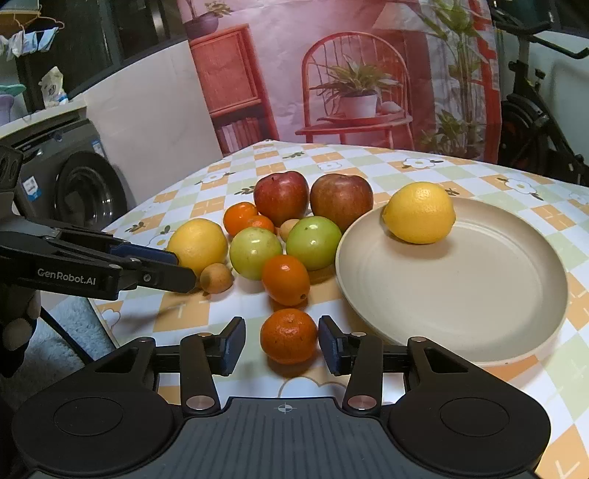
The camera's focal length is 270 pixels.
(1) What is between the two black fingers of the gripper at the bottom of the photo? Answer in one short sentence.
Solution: A round orange fruit is between the gripper's fingers.
(2) Please tell me the depth of the mandarin @ (x=289, y=336) as seen from the camera.
Solution: 140 mm
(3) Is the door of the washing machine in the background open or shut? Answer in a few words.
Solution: It is shut.
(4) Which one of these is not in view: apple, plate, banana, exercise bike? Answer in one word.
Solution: Banana
(5) Which object lies further away from the lens, the lemon @ (x=420, y=213) or the surface at (x=282, y=125)?
Solution: the surface at (x=282, y=125)
(6) Find the depth of the beige plate @ (x=479, y=295).
Solution: 168 mm
